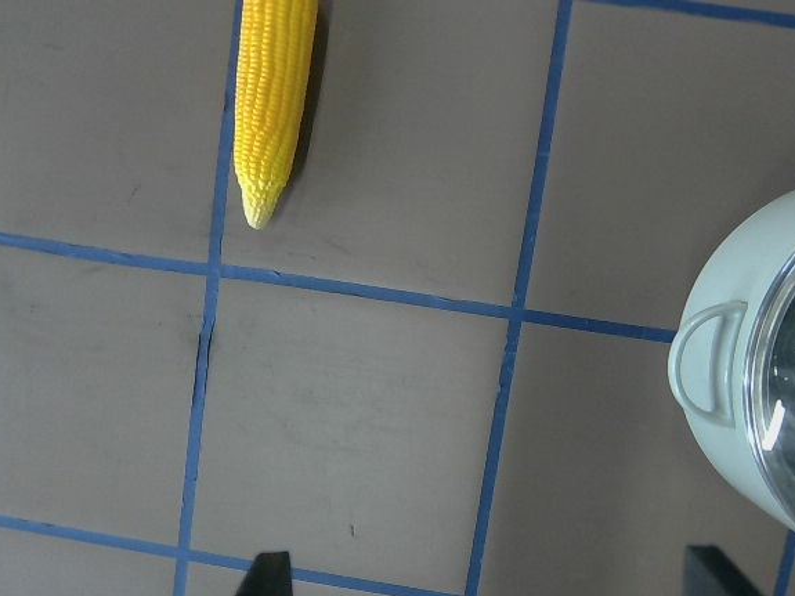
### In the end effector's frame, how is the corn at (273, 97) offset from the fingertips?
left: 12.3 centimeters, up: 19.1 centimeters, forward: 30.6 centimeters

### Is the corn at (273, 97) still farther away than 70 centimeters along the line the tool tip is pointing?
no

